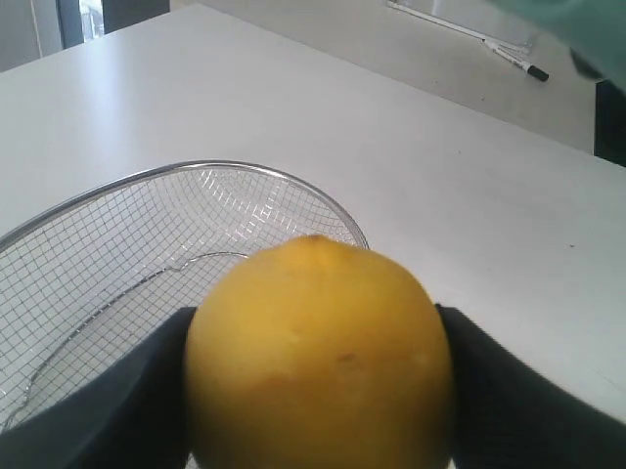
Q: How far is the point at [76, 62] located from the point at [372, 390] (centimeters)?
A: 63.6 centimeters
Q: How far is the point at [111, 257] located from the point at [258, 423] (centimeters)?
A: 28.4 centimeters
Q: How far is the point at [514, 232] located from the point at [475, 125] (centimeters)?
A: 20.0 centimeters
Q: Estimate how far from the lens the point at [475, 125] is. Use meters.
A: 0.620 meters
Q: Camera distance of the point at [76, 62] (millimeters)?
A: 599 millimeters
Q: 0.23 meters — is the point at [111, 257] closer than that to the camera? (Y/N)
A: N
